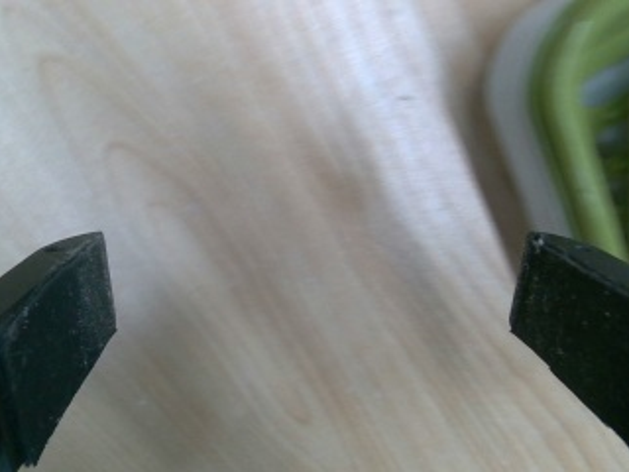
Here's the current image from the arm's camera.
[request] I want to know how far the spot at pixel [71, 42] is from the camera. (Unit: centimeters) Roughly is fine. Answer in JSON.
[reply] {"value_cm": 12}
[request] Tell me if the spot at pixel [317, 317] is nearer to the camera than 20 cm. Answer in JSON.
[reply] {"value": true}
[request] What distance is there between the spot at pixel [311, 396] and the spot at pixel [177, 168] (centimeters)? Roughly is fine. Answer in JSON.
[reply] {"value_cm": 10}
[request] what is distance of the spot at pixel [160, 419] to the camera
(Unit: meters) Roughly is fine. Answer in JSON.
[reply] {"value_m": 0.16}
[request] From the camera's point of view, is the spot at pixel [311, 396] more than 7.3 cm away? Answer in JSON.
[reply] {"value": true}
